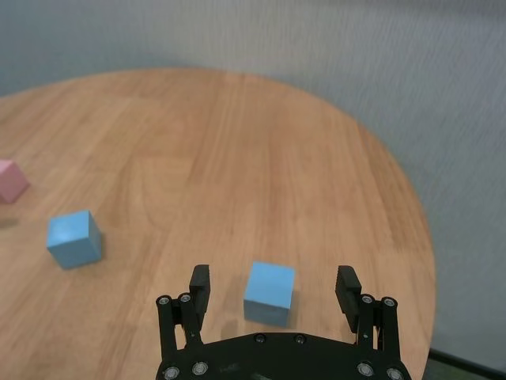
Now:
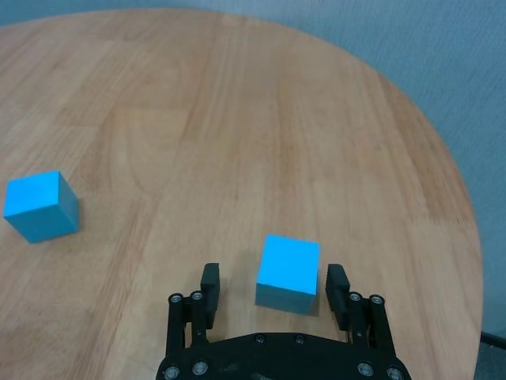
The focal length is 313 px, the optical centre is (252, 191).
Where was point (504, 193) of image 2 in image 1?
[486, 226]
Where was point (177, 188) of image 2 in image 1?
[183, 224]
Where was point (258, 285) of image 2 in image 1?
[245, 301]
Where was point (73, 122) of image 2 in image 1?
[98, 168]
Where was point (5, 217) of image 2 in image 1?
[48, 247]
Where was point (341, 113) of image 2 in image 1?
[323, 159]
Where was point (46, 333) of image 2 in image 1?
[76, 342]
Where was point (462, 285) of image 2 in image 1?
[418, 304]
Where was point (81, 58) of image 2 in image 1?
[104, 113]
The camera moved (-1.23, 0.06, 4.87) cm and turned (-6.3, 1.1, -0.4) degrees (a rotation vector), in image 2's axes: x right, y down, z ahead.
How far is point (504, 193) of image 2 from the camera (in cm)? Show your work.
Match in image 1: (486, 226)
Lens distortion: small
With the camera's turn undone = (486, 226) rotated by (6.3, -1.1, 0.4) degrees = (475, 193)
Disparity in x = 475 − 504 = -29 px
Pixels from centre = 475 − 252 = 223 px
Depth = (focal length × move right − pixels from centre × move ahead) ÷ disparity = (313 × (-1.23) − 223 × 4.87) ÷ (-29) = (-384.99 − 1086.01) ÷ (-29) = -1471 ÷ (-29) = 50.7 cm
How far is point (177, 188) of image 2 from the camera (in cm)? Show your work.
Match in image 1: (183, 224)
Lens distortion: small
With the camera's turn undone = (183, 224) rotated by (6.3, -1.1, 0.4) degrees = (177, 189)
Disparity in y = 189 − 188 = 1 px, too small to triangulate
Depth ≈ 23.6 cm
